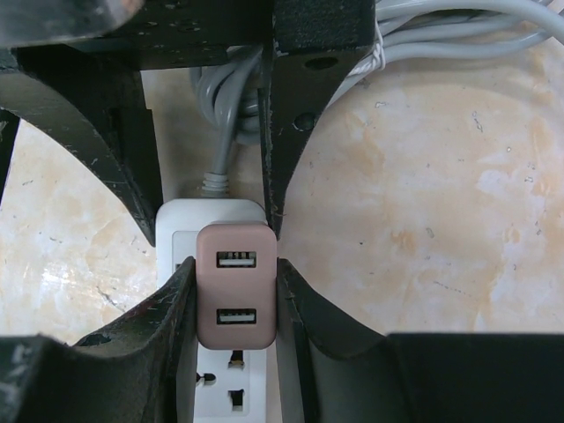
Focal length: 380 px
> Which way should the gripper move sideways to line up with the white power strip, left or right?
left
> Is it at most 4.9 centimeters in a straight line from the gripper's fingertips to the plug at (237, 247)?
yes
